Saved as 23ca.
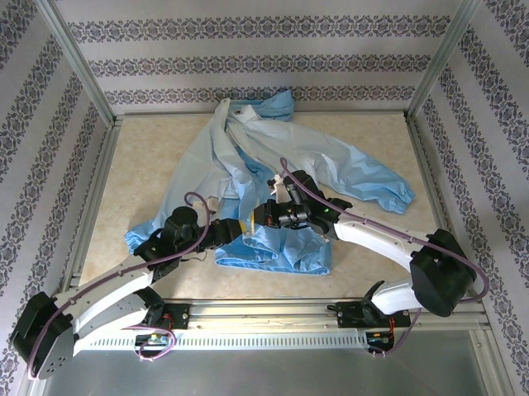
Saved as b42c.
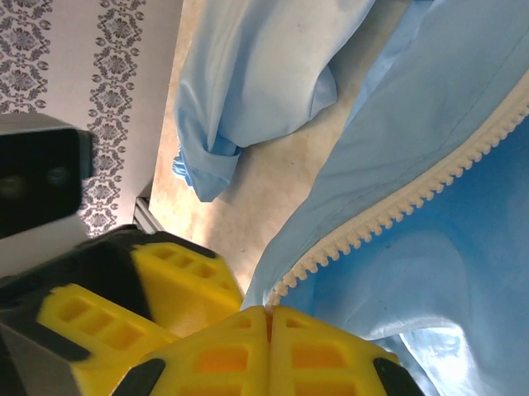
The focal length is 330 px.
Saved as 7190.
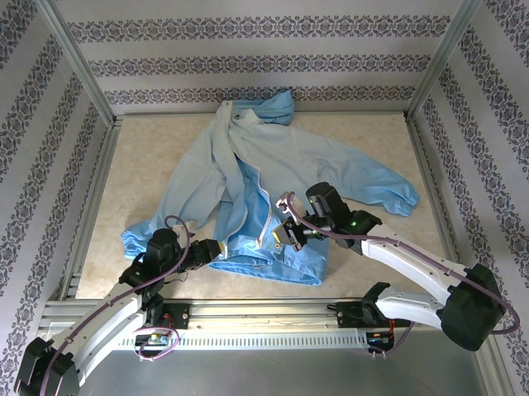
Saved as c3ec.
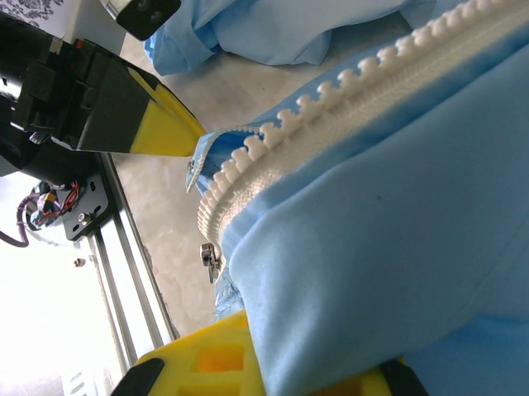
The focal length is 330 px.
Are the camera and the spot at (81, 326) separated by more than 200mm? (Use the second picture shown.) No
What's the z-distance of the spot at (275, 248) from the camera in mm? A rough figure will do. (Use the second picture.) 105mm
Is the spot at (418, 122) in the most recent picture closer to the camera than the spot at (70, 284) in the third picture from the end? Yes
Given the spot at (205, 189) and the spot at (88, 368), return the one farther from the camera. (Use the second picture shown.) The spot at (205, 189)
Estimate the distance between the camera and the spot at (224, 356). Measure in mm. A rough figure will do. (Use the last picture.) 70mm
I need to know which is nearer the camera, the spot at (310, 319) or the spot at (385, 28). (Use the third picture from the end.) The spot at (310, 319)
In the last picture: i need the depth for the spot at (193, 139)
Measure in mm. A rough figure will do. 214mm
